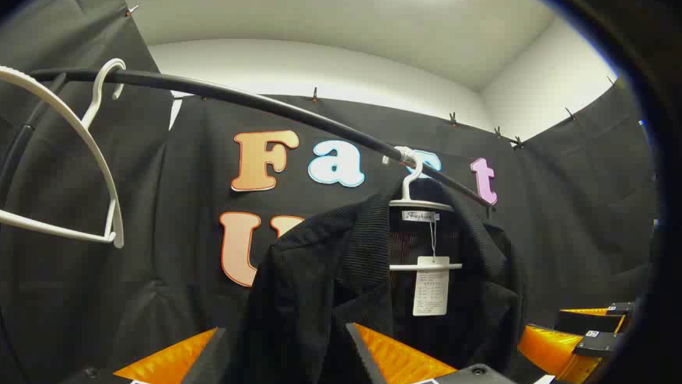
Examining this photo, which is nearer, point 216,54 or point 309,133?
point 309,133

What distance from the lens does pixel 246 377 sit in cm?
21.9

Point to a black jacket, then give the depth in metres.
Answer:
[318,306], 0.244 metres

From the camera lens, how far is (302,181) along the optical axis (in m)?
0.948

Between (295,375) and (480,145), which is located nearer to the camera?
(295,375)

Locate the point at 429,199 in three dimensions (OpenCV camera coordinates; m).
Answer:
(0.129, 0.009, 0.344)

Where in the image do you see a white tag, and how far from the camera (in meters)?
(431,287), 0.299 meters

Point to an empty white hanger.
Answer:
(22, 158)

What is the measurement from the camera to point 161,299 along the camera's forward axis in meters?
0.650

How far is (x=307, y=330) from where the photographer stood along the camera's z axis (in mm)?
223

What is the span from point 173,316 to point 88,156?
28.01 inches

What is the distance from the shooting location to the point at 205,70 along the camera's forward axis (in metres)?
1.307

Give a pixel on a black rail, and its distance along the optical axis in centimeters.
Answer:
[257,100], 24.3 centimeters

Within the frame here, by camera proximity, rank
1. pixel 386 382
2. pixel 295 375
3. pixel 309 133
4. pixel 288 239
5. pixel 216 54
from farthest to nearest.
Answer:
pixel 216 54 > pixel 309 133 > pixel 288 239 > pixel 295 375 > pixel 386 382

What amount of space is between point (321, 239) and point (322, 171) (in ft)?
2.242

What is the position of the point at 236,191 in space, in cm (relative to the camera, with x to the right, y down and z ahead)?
(-40.1, -0.7, 89.7)

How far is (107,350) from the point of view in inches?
12.94

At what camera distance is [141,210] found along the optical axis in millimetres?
664

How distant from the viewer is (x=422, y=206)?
33.3cm

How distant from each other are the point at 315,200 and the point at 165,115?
0.764 metres

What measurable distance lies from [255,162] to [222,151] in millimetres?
160
